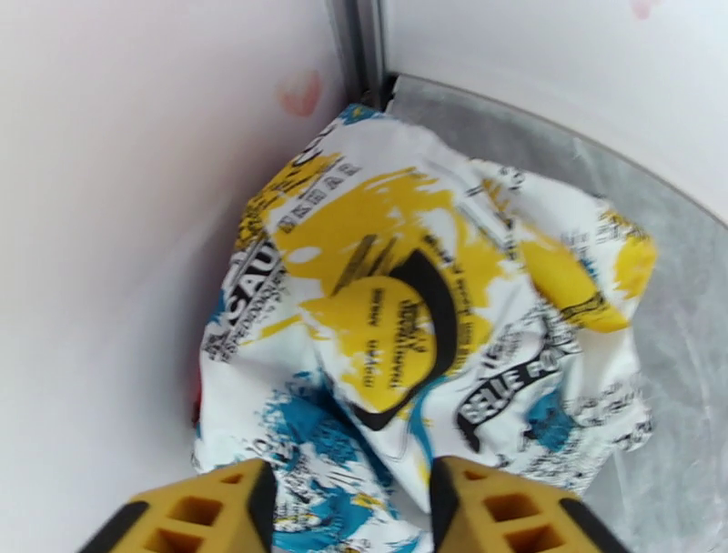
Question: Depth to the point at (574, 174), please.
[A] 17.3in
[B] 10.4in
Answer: B

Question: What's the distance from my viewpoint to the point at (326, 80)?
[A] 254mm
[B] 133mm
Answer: A

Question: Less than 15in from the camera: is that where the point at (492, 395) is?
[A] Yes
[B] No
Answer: A

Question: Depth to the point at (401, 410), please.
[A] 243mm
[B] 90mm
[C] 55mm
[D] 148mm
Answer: D

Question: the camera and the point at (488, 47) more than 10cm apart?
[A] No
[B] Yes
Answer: B

